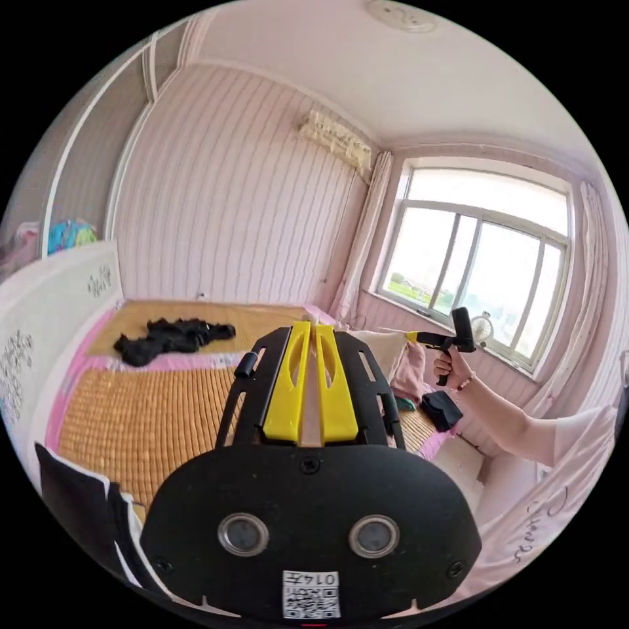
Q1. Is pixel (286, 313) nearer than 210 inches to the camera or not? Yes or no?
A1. yes

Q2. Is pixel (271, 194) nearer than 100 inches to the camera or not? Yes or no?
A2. yes

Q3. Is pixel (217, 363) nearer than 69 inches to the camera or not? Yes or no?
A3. yes

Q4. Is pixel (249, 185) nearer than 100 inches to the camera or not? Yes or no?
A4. yes

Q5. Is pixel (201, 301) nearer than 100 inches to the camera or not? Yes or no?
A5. yes

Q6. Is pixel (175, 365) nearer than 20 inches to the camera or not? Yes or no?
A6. no

